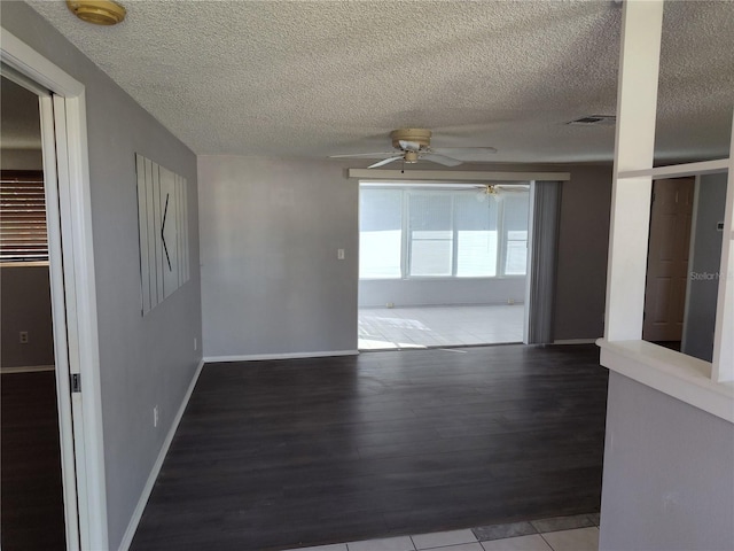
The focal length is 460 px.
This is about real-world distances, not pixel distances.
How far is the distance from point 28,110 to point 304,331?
3.18 m

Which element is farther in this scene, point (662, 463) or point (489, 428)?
point (489, 428)

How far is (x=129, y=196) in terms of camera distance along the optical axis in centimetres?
225

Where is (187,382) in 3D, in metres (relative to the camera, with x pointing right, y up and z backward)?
(-1.54, -0.92, -3.96)

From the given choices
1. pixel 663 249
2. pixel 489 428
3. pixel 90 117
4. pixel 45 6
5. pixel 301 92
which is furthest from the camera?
pixel 663 249

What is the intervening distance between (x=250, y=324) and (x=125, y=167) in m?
3.02

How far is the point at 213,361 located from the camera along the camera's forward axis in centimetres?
498

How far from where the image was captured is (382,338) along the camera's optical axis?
615cm

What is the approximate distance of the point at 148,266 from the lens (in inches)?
103

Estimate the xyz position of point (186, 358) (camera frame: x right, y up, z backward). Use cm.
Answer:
(-154, -71, -392)

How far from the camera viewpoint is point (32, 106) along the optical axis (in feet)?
8.64

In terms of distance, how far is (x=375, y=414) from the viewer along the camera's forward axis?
12.0 ft

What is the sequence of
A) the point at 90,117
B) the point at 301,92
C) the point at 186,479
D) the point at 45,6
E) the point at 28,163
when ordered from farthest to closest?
the point at 28,163, the point at 186,479, the point at 301,92, the point at 90,117, the point at 45,6

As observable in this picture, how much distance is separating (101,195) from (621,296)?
6.46 ft

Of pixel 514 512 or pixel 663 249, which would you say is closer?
pixel 514 512

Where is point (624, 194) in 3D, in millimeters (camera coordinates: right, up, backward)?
(801, 251, -1434)

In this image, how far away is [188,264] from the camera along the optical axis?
13.5 feet

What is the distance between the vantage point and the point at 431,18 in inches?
56.6

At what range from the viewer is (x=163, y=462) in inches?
113

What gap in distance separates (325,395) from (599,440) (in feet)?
7.10

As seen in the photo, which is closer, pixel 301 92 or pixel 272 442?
pixel 301 92

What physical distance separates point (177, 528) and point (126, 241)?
4.69 ft

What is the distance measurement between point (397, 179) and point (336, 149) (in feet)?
2.92
